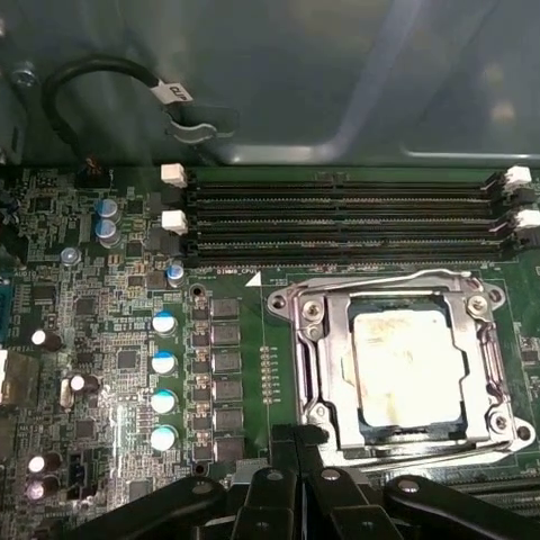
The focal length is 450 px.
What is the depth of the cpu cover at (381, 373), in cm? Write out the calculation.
Physical size: about 8.3 cm
Endpoints: (296, 381), (502, 362)
Apparent size = sqrt((502 - 296)^2 + (381 - 362)^2) = 207 px
Distance = focal length * physical size / apparent size = 450 * 8.3 / 207 = 18.0 cm
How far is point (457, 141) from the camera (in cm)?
19.2
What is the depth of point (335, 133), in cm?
18.5
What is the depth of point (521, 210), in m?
0.187
